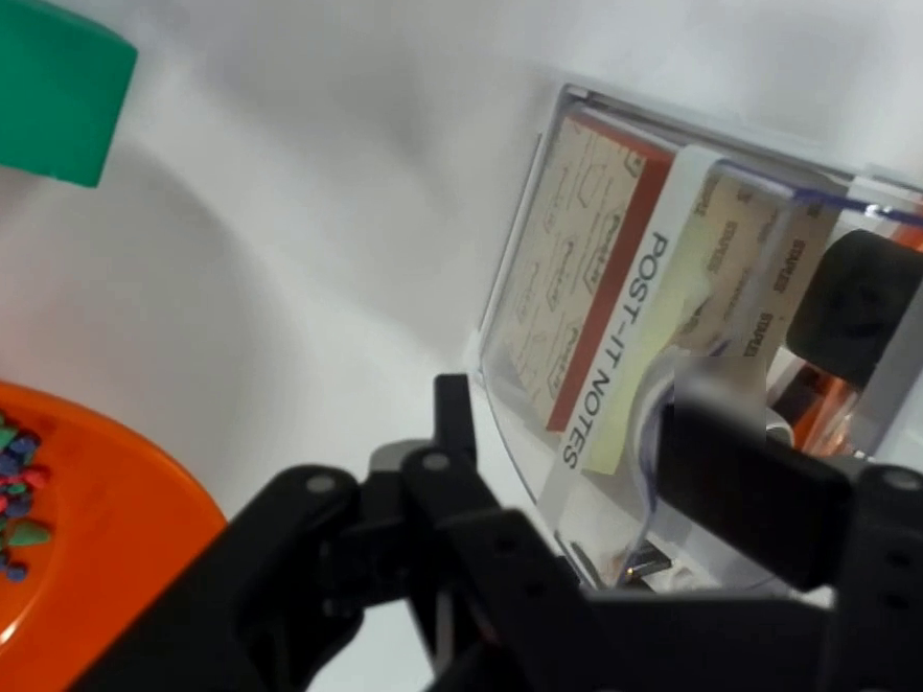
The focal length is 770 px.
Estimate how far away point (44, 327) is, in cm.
19.4
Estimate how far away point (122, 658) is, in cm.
8.5
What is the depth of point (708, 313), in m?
0.194
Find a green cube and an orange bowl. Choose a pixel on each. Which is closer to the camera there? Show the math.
Green cube: pixel (31, 68), depth ≈ 14.1 cm
Orange bowl: pixel (134, 517), depth ≈ 19.9 cm
Compare the depths: 14.1 < 19.9
Answer: green cube
